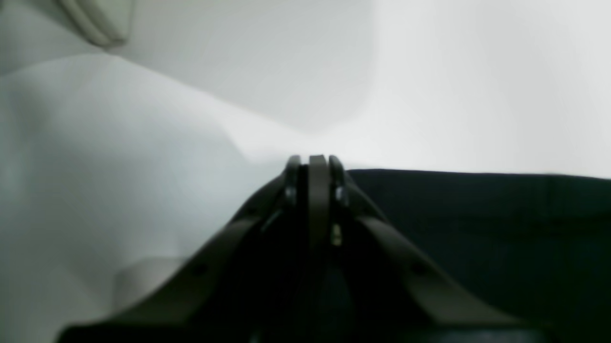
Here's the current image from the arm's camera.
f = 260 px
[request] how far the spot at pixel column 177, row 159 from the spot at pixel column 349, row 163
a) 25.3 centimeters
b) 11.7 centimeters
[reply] b
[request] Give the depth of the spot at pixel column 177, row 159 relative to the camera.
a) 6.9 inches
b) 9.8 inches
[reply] a
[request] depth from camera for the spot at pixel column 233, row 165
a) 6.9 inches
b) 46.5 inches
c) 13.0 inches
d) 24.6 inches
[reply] a
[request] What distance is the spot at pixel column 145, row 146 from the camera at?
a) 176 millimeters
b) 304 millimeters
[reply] a
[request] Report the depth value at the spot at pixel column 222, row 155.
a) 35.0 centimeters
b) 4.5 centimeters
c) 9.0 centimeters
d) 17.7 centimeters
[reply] d
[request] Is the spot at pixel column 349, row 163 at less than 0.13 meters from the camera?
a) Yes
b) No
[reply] b
